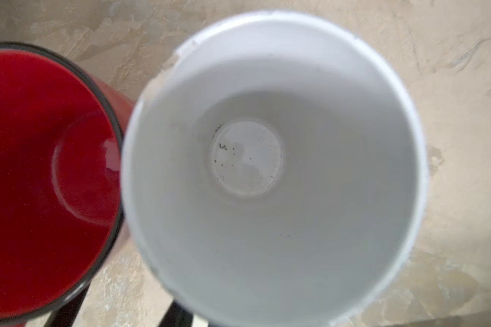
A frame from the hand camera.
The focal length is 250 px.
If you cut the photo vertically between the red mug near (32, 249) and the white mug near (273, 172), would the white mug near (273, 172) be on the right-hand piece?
yes
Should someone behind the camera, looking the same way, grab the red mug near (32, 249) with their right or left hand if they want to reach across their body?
right
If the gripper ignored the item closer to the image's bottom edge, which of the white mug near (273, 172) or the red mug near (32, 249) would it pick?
the white mug
